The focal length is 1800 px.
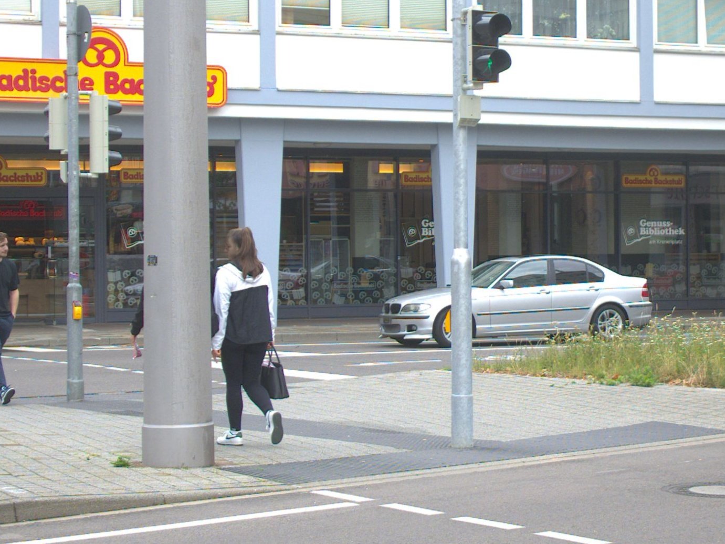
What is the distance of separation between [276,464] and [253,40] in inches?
779

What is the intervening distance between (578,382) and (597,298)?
9411mm

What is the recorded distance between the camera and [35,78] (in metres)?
30.2

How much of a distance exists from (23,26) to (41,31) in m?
0.32

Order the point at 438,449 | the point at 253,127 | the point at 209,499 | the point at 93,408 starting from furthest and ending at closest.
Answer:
the point at 253,127
the point at 93,408
the point at 438,449
the point at 209,499

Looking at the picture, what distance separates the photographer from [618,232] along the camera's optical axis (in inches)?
1611

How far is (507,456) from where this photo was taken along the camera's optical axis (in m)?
13.4

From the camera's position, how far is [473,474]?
1233 centimetres

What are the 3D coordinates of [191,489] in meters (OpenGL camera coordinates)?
(-1.07, -1.36, -11.32)

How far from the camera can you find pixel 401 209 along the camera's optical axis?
1715 inches

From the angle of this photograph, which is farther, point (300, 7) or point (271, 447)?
point (300, 7)

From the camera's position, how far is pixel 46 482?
1173 cm

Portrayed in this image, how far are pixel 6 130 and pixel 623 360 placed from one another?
48.6 ft

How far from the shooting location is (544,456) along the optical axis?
526 inches

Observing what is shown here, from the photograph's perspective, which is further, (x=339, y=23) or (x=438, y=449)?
(x=339, y=23)

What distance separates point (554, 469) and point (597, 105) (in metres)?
22.5

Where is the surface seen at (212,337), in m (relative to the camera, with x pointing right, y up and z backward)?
(-1.03, -0.44, -12.38)

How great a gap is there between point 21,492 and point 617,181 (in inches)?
1230

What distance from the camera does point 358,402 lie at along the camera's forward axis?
17.9m

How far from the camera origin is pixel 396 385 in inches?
772

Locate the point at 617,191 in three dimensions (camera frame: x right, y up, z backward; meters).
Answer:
(5.46, 1.70, -38.43)

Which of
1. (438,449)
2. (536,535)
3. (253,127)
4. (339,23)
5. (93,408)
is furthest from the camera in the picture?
(339,23)

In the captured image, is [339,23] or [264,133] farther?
[339,23]
